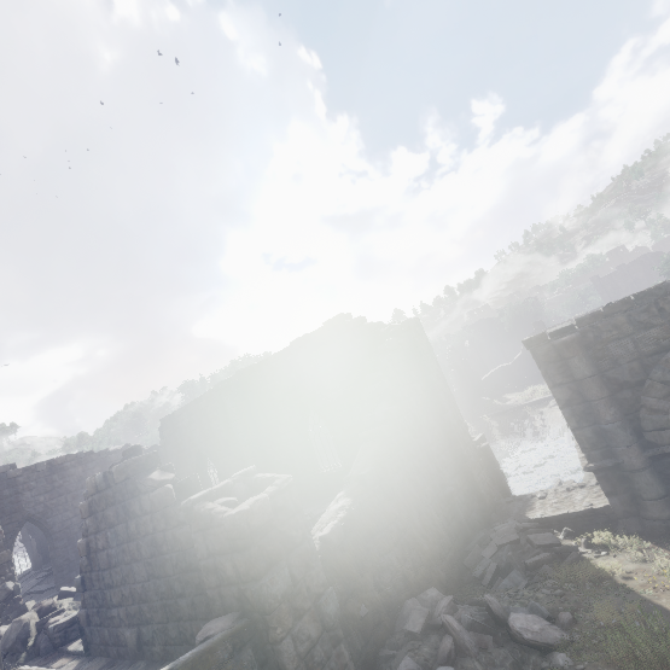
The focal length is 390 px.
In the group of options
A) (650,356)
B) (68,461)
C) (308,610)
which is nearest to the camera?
(308,610)

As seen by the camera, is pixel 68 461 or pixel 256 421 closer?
pixel 256 421

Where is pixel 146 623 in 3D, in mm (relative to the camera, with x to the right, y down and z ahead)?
(-3932, 6030, 7986)

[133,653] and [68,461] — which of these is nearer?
[133,653]

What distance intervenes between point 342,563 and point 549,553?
581cm

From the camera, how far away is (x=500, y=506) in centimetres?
1368

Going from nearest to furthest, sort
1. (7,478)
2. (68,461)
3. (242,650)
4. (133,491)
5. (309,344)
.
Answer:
(242,650) → (133,491) → (309,344) → (7,478) → (68,461)

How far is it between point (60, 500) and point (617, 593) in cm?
2419

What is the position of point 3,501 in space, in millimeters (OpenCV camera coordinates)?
(-16380, 8270, 18618)

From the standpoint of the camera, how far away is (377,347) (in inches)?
612

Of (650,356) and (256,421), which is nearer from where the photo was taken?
(650,356)

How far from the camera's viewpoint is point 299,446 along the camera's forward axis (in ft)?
58.6

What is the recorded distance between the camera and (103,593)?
8917mm

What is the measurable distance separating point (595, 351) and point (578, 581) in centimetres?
559

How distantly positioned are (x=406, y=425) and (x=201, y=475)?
50.1 feet

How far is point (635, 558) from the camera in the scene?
8.98m

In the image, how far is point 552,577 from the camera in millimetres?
8857

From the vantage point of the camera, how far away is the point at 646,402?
33.3ft

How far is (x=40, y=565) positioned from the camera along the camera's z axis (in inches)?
980

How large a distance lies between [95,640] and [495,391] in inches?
1902

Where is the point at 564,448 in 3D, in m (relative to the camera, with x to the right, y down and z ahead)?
(17.03, 8.54, 29.42)

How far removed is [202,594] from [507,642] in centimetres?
546

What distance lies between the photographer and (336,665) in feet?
20.0
